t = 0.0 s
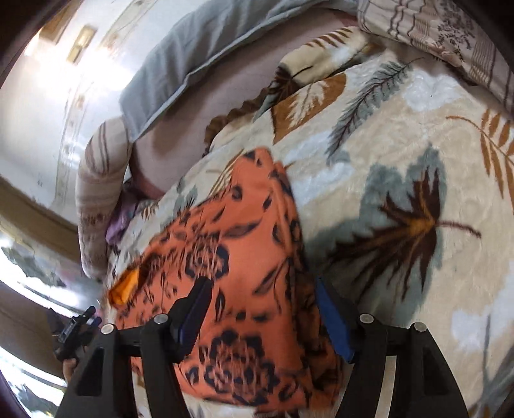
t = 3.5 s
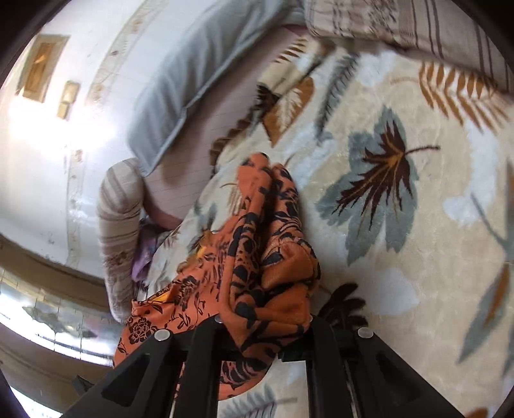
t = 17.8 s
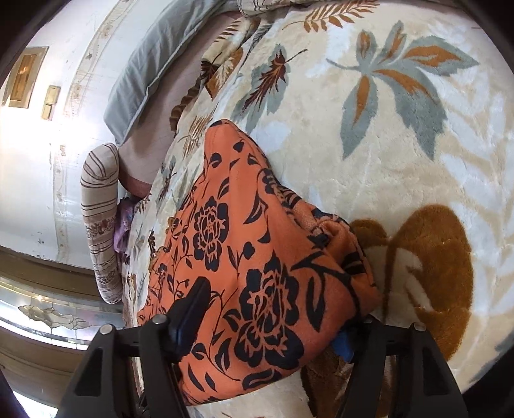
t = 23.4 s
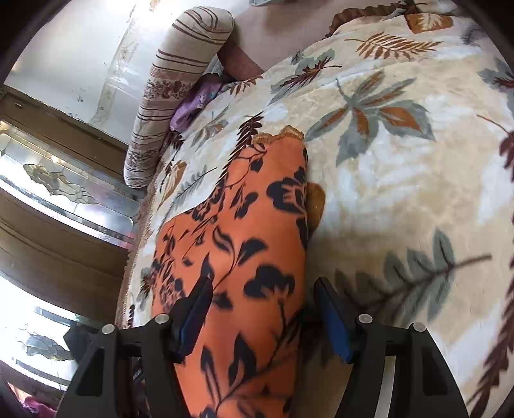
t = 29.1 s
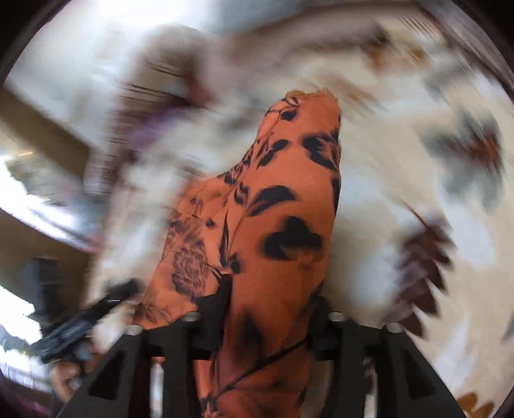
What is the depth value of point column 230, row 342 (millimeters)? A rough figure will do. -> 81
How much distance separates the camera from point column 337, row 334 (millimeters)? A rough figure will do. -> 72
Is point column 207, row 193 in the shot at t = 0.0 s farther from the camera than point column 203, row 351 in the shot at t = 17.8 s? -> Yes
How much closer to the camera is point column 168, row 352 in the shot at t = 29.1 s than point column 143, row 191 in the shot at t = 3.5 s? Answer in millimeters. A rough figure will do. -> 498
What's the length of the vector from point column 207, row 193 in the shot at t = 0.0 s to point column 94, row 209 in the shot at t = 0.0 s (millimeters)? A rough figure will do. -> 437
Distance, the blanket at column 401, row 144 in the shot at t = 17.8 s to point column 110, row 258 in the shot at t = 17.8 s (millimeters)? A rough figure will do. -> 951
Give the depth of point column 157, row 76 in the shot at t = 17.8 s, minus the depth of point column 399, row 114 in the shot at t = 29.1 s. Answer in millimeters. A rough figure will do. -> 189
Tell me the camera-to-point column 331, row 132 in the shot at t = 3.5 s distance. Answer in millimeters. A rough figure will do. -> 242
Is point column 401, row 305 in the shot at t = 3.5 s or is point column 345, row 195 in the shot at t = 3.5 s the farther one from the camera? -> point column 345, row 195 in the shot at t = 3.5 s
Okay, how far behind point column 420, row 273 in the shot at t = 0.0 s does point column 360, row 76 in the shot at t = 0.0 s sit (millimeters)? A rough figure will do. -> 109
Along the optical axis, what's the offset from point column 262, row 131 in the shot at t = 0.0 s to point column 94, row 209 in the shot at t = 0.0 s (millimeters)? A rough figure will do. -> 134
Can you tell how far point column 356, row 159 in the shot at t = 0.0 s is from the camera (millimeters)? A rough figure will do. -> 172
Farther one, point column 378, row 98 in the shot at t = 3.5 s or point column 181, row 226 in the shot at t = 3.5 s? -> point column 181, row 226 in the shot at t = 3.5 s
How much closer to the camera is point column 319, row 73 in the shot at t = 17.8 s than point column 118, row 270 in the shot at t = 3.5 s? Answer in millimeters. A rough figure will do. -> 409
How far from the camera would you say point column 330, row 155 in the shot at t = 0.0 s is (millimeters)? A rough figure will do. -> 195
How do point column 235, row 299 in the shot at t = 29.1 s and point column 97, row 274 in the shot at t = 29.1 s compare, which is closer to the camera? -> point column 235, row 299 in the shot at t = 29.1 s
